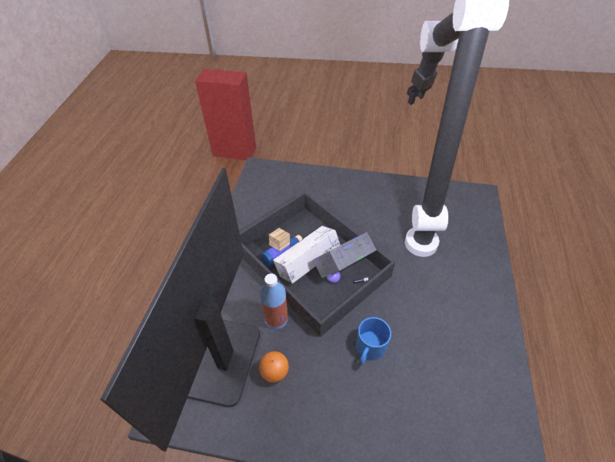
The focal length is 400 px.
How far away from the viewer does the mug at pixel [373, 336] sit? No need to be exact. 1107 millimetres
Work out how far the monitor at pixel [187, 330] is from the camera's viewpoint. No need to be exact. 819 millimetres
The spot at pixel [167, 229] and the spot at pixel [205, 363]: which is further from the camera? the spot at pixel [167, 229]
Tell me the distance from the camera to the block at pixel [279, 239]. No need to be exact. 1204 millimetres
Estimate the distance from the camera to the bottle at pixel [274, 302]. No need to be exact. 1019 millimetres
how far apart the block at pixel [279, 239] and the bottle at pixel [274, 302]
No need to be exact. 242 millimetres
